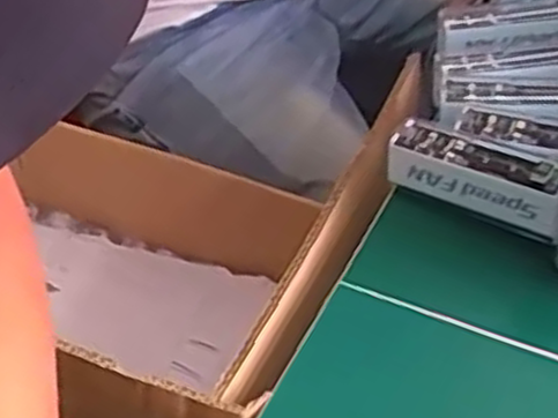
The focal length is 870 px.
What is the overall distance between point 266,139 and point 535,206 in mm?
435

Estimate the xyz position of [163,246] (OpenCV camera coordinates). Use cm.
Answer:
(-11.4, 3.7, 85.8)

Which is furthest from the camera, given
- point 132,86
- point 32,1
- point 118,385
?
point 132,86

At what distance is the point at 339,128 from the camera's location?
0.88 meters

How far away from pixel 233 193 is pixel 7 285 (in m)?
0.51

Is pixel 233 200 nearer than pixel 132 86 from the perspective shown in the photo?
Yes

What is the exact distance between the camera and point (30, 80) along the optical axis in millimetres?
265

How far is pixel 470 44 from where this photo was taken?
58.9 centimetres

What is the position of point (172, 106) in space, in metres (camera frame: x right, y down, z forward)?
(-0.108, -0.103, 0.878)

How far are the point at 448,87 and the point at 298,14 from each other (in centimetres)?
50.0

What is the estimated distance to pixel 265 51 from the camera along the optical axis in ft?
3.06

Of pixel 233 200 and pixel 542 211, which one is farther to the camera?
pixel 233 200

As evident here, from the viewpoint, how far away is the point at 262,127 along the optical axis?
86.6 cm

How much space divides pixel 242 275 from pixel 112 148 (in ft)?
0.56

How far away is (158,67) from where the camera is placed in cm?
87.7

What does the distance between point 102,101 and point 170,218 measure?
0.18m

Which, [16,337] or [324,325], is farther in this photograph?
[324,325]

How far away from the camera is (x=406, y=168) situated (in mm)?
489

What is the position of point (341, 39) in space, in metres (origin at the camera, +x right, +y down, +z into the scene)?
(0.075, -0.205, 1.062)

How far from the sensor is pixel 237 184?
30.83 inches

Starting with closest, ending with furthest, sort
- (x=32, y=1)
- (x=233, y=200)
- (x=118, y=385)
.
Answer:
(x=32, y=1), (x=118, y=385), (x=233, y=200)

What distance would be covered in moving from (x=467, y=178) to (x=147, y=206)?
0.43 meters

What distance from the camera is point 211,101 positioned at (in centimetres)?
86.4
